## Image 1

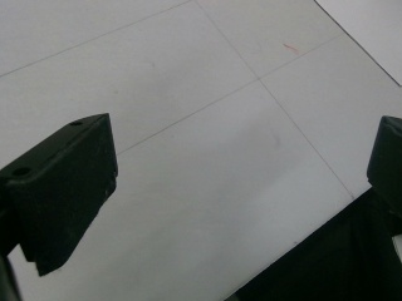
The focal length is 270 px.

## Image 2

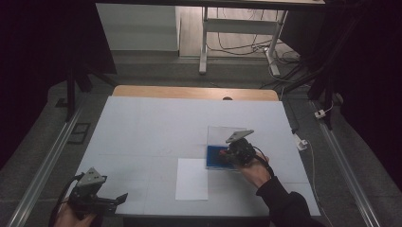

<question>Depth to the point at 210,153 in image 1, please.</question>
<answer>17.7 centimeters</answer>
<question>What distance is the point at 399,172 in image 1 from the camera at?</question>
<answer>7.1 centimeters</answer>
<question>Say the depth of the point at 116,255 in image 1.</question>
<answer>15.4 centimeters</answer>
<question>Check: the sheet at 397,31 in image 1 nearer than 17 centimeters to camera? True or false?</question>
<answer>false</answer>
